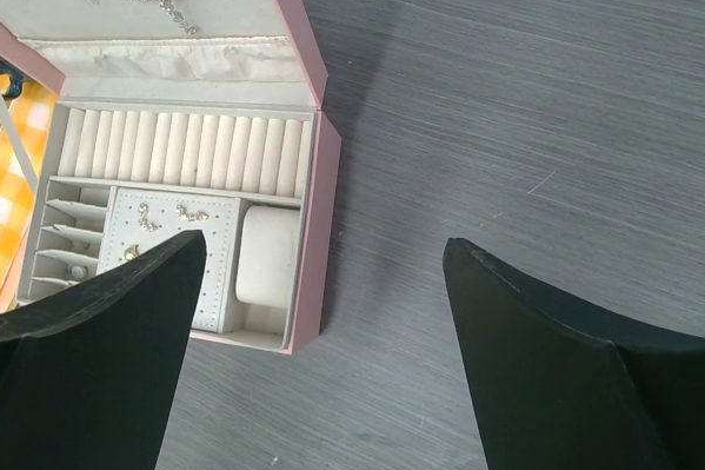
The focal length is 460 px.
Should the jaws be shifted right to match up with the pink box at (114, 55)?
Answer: No.
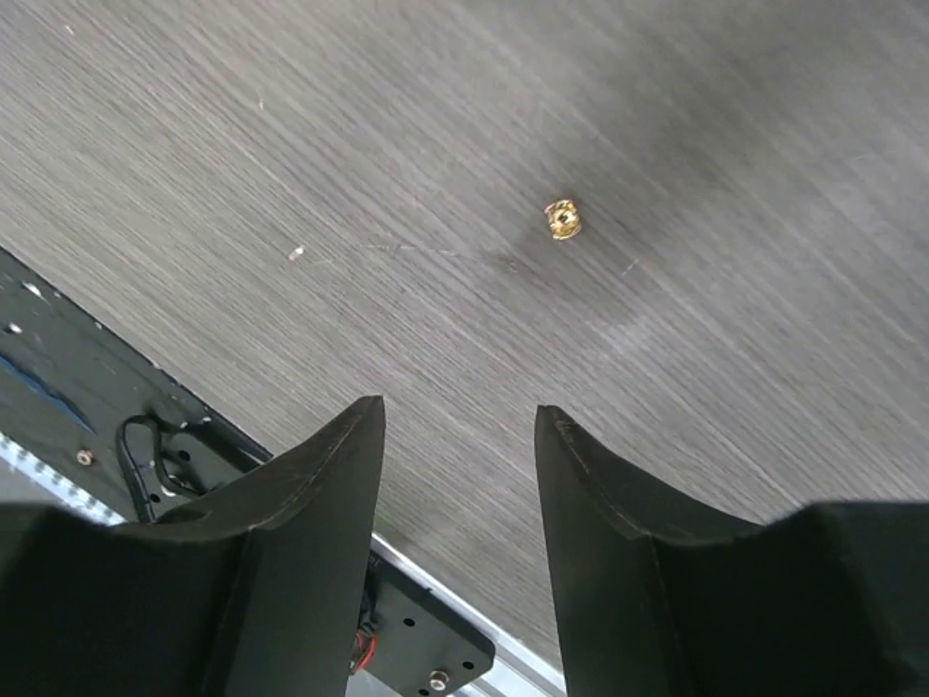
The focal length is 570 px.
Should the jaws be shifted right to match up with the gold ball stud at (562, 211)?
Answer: Yes.
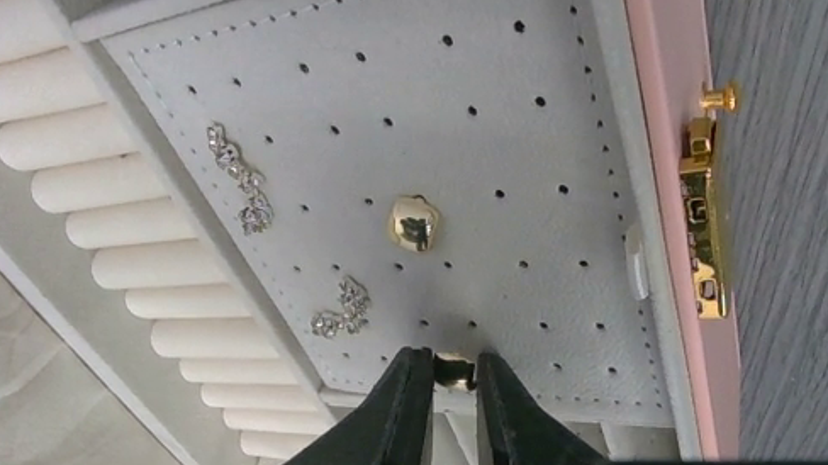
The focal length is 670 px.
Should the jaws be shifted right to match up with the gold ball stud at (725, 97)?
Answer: Yes.
